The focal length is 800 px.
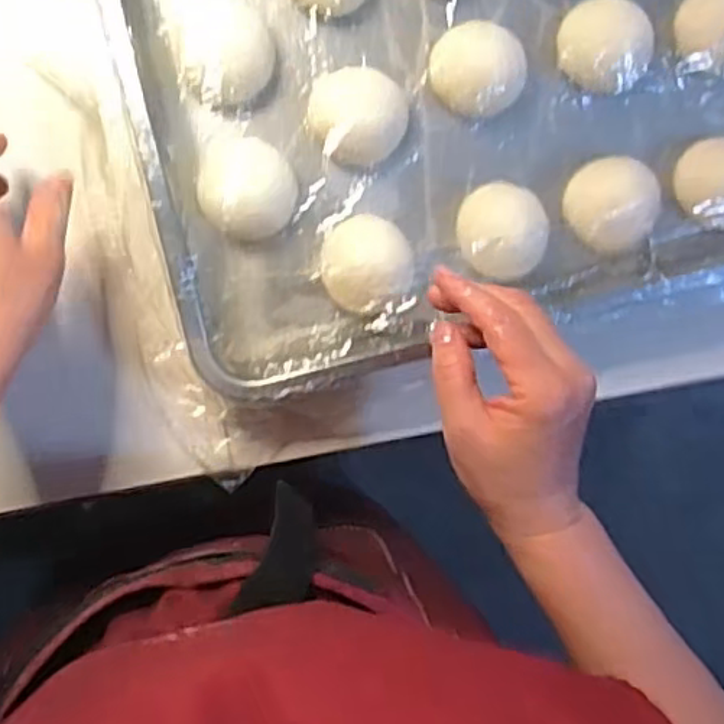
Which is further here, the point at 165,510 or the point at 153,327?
the point at 165,510

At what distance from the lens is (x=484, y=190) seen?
0.507 m

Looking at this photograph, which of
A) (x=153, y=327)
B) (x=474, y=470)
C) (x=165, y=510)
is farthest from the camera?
(x=165, y=510)

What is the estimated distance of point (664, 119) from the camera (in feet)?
1.739

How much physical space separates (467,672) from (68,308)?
34.6cm

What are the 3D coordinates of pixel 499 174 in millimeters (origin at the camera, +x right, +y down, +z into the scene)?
(93, -131, 540)

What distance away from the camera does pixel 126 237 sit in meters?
0.505

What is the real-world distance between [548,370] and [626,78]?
0.234 metres

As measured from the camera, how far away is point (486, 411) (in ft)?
1.352

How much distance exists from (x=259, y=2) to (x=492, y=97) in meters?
0.156

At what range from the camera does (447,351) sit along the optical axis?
1.370ft

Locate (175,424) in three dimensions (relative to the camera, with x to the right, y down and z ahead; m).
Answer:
(-0.121, 0.038, 0.522)

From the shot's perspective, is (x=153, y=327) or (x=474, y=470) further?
(x=153, y=327)

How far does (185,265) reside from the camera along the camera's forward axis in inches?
18.39

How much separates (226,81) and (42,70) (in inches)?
4.76

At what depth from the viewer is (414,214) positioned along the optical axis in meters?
0.526

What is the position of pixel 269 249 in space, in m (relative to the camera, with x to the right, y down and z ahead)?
(-0.061, -0.075, 0.515)

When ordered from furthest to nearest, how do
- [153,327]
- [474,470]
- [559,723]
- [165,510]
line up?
[165,510], [153,327], [474,470], [559,723]

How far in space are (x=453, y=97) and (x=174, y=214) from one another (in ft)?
0.617

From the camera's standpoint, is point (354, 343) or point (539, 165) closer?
point (354, 343)

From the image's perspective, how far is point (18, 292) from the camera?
39.0cm

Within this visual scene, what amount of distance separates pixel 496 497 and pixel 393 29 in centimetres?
30.8

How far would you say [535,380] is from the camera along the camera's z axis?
1.271 ft
